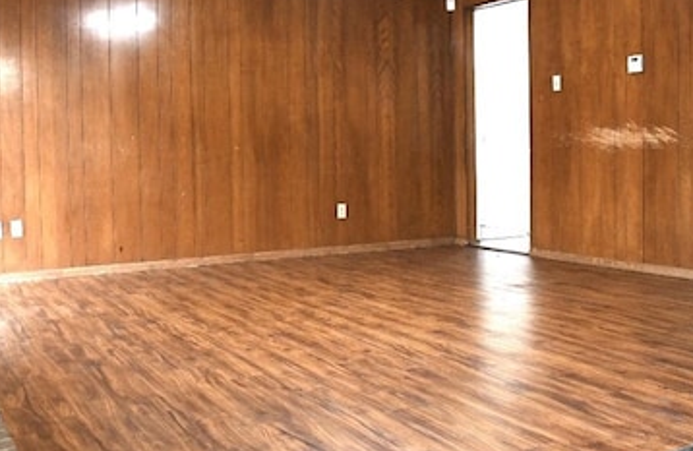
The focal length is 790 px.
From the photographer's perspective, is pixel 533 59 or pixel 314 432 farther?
pixel 533 59

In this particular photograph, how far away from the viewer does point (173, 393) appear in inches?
124

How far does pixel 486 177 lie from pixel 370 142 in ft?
4.55

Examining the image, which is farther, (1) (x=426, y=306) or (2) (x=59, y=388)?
(1) (x=426, y=306)

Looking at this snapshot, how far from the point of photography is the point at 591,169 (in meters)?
6.06

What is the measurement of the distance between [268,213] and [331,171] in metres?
0.69

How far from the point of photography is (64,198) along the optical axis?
19.6 ft

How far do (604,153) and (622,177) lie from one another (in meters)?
0.24

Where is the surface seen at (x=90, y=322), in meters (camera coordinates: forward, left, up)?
(4.45, 1.40, -0.52)

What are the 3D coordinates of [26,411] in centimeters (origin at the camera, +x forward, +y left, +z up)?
(298, 116, -67)

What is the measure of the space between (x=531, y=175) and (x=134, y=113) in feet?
10.7

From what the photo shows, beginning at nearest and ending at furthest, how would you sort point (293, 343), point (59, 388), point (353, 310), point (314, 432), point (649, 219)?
point (314, 432)
point (59, 388)
point (293, 343)
point (353, 310)
point (649, 219)

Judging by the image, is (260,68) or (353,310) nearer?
(353,310)

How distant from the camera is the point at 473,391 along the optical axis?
308 cm

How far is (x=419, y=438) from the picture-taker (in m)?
2.63

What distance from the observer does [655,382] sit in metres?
3.14

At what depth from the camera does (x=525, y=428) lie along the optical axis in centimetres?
269

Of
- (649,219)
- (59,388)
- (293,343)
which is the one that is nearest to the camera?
(59,388)

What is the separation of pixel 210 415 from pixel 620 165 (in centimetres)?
401

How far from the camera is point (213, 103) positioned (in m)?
6.46

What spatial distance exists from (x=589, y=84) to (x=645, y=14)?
2.30 feet

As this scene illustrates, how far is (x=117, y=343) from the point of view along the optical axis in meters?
3.96

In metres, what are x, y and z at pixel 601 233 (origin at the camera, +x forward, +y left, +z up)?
(6.03, -1.95, -0.06)
